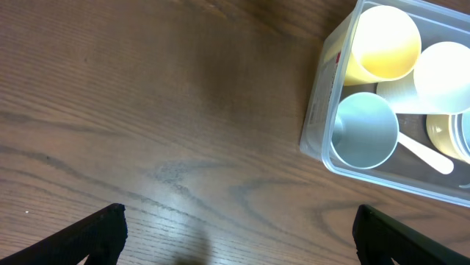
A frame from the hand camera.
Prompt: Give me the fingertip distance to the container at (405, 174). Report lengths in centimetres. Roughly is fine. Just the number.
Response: 34

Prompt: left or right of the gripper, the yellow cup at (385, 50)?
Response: right

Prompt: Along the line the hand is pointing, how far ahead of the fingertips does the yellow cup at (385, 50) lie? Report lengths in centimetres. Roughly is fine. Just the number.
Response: 21

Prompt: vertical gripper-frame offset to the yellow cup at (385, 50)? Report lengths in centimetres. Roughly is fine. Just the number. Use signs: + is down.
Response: -4

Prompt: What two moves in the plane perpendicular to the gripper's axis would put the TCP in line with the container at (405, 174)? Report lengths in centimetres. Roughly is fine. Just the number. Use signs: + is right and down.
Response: (24, 13)

